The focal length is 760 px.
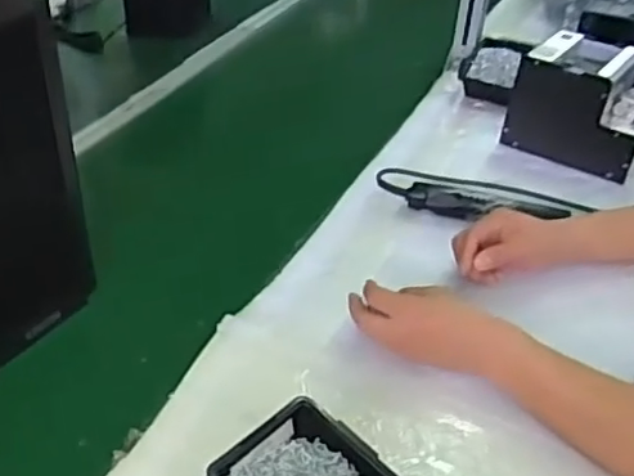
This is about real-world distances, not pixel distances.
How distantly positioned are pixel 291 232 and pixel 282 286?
9.55 inches

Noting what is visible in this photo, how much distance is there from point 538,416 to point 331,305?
232 millimetres

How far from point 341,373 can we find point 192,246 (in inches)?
15.89

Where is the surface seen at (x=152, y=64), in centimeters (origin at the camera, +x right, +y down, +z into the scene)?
(-36.8, -38.3, 167.1)

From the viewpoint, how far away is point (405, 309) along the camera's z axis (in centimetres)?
78.0

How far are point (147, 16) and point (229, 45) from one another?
0.21m

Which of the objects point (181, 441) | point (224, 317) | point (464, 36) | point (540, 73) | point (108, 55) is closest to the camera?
point (181, 441)

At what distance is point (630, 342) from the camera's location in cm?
94.1

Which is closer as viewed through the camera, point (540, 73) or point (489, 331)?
point (489, 331)

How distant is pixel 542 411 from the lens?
0.74 metres

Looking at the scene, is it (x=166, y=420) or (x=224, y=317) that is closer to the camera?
(x=166, y=420)

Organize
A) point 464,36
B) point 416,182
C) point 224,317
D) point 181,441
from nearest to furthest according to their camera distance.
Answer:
1. point 181,441
2. point 224,317
3. point 416,182
4. point 464,36

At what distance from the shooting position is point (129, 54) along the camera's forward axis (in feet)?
5.32

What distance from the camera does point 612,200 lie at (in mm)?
1145

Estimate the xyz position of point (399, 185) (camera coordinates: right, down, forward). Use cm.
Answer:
(10.5, -6.8, 103.2)

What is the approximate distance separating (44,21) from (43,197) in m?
0.18

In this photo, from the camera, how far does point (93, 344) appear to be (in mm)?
833

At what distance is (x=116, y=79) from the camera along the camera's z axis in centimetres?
163.4

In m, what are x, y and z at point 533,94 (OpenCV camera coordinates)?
(0.308, -0.207, 1.168)

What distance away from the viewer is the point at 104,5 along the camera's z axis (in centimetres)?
177.0

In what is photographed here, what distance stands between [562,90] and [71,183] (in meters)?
0.72

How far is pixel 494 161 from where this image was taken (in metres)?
1.20

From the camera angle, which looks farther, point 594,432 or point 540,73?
point 540,73
